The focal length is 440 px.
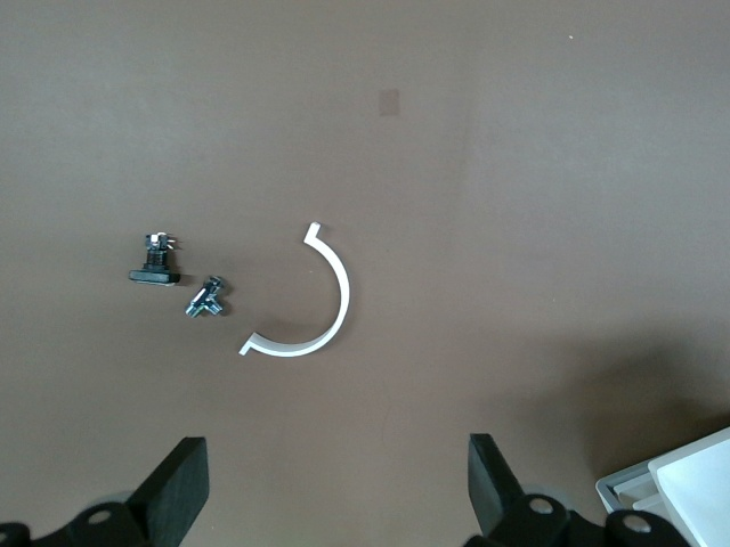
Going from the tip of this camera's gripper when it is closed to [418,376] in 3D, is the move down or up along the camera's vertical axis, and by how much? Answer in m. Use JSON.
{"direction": "down", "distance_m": 0.067}

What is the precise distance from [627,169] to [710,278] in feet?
0.568

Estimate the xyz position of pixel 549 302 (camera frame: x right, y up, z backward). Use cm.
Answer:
(22.7, -3.0, -55.3)

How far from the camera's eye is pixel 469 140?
20.39 inches

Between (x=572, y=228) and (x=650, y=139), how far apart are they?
0.432ft

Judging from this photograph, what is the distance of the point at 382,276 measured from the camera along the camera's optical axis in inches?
21.88

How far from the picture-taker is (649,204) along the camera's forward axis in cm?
52.3

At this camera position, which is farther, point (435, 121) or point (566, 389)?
point (566, 389)

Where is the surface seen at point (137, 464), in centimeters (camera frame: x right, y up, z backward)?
(-33.1, -26.6, -62.7)

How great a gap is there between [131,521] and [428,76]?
51.2 centimetres

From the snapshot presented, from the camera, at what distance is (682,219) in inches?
20.64

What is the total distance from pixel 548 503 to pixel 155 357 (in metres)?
0.592

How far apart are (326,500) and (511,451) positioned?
0.267 meters

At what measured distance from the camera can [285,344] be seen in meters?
0.579

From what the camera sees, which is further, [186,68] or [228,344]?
[228,344]

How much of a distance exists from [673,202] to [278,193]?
47.3 centimetres

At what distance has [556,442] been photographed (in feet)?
1.937

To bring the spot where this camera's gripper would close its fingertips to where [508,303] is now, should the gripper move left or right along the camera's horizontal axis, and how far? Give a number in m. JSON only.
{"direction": "right", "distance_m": 0.186}

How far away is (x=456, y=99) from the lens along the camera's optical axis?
51.0cm

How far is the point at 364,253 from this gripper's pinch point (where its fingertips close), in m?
0.398

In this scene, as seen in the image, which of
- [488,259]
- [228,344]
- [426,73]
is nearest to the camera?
[426,73]

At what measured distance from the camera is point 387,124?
1.701ft

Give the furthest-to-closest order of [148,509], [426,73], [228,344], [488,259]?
[228,344], [488,259], [426,73], [148,509]

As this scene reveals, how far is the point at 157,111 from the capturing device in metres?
0.527

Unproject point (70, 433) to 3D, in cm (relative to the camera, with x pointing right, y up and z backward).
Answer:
(-42.4, -22.1, -62.2)

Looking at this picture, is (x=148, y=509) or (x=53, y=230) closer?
(x=148, y=509)

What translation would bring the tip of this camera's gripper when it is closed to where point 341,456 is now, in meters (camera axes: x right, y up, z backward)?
(-0.027, -0.184, -0.445)
